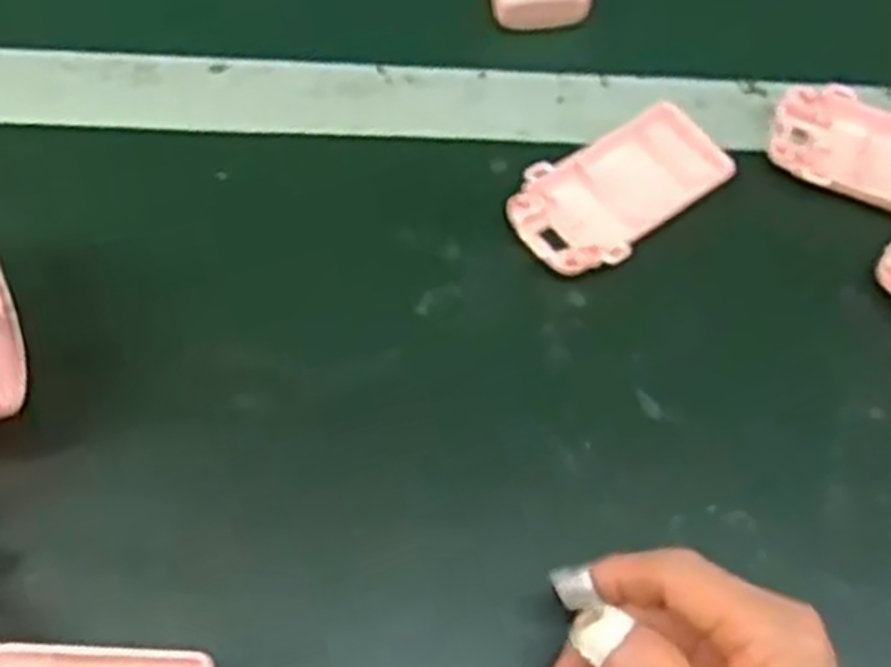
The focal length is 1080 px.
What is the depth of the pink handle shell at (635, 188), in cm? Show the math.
Opposite edges: (531, 253), (698, 124)
Actual size ≈ 9.0 cm
Size in the image = √((698 - 531)² + (253 - 124)²) = 211 px
Distance = focal length × actual size / size in the image = 1080 × 9.0 / 211 = 46.1 cm
